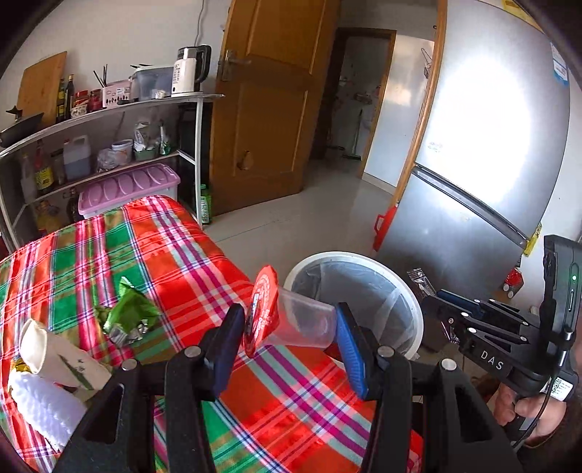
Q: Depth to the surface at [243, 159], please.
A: 122.4 centimetres.
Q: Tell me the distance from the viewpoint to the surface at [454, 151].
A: Approximately 48.1 centimetres.
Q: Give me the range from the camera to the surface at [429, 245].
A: It's roughly 64.6 centimetres from the lens.
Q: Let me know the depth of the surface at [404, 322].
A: That's 34.7 centimetres.
